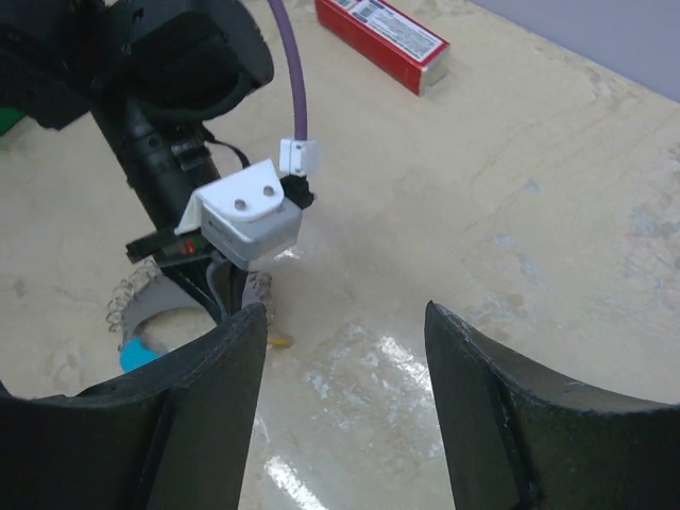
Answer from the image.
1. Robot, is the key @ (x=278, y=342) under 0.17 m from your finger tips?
No
